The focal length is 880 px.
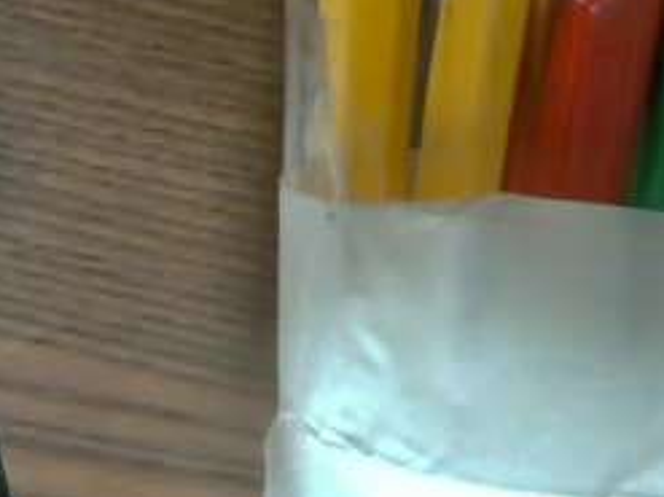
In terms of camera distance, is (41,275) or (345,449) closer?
(345,449)

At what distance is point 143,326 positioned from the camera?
5.15 inches

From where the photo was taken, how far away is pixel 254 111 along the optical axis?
116 mm

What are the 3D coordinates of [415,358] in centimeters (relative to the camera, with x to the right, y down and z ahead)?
(0.9, 1.1, 9.1)

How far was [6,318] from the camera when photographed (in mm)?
133

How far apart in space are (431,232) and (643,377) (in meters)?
0.026

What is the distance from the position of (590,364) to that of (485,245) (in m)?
0.016

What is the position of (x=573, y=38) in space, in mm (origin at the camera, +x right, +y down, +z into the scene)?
(25, -21, 85)

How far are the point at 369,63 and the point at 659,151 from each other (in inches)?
1.21

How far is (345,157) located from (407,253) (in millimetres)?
12

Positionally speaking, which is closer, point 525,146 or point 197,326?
point 525,146

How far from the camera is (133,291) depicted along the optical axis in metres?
0.129

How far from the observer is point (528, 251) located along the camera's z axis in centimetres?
8.7

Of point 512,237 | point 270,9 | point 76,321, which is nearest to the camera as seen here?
point 512,237

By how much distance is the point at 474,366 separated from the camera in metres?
0.090

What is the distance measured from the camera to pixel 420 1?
0.285ft

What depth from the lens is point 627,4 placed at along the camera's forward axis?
8.4 cm

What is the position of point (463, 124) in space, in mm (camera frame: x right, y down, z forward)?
(14, -13, 89)

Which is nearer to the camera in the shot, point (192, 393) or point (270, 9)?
point (270, 9)

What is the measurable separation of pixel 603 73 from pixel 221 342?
0.070m

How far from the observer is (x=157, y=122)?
118mm

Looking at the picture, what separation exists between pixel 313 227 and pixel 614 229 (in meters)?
0.031

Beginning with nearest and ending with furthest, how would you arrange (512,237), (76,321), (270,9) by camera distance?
(512,237) < (270,9) < (76,321)
